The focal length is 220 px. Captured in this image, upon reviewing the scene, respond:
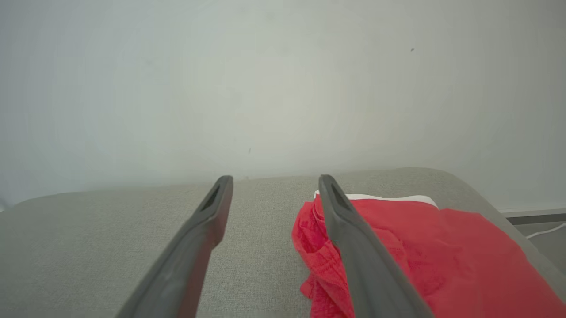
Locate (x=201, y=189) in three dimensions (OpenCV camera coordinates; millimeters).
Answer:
(-158, 61, 426)

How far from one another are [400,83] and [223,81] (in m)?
0.378

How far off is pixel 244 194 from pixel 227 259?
13.5 centimetres

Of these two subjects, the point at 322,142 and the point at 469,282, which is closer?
the point at 469,282

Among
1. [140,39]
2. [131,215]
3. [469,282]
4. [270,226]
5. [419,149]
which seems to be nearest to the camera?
[469,282]

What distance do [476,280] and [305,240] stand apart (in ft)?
0.557

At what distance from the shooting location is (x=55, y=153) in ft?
1.982

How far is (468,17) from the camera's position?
0.375 metres

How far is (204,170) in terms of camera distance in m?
0.602

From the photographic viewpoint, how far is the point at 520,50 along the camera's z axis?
39.1 centimetres

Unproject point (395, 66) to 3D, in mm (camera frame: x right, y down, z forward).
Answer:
(229, -184, 432)

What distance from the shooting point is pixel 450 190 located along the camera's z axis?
366 mm

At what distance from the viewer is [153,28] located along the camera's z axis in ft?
1.408

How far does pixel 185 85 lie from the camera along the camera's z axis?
48.4cm

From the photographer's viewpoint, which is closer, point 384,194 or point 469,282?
point 469,282

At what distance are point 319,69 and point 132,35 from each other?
1.294ft

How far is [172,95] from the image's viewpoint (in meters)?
0.496
